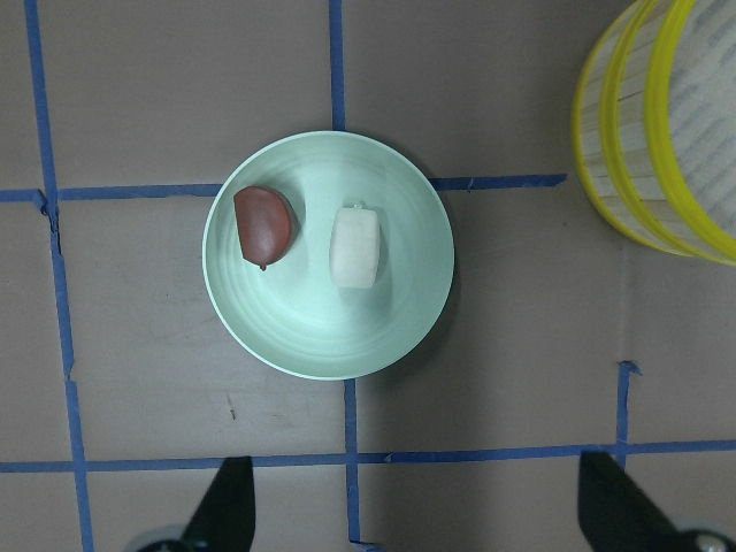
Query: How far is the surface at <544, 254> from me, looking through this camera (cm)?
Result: Approximately 45.3 cm.
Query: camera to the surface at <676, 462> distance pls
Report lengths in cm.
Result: Approximately 48.2 cm.
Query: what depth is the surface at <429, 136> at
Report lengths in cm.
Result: Approximately 43.8 cm.
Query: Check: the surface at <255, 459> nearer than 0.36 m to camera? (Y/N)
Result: N.
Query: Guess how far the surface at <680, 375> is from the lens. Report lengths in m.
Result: Approximately 0.470 m.
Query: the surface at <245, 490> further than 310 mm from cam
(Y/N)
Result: N.
